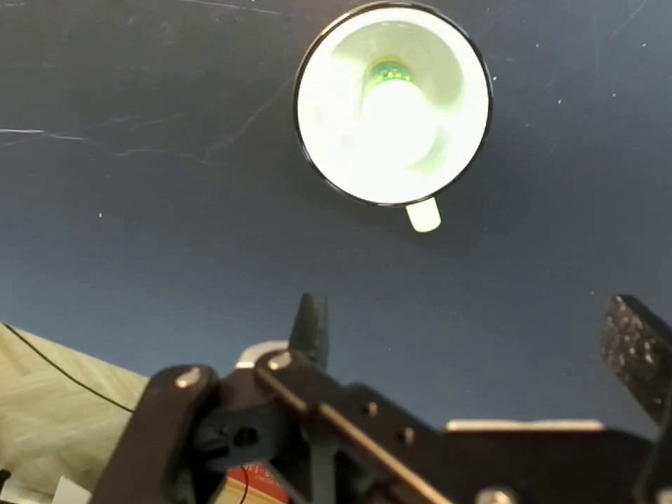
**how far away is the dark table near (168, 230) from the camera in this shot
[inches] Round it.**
roughly 15 inches

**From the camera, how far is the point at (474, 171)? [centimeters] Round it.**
roughly 34 centimeters

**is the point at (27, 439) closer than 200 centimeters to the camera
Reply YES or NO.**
YES

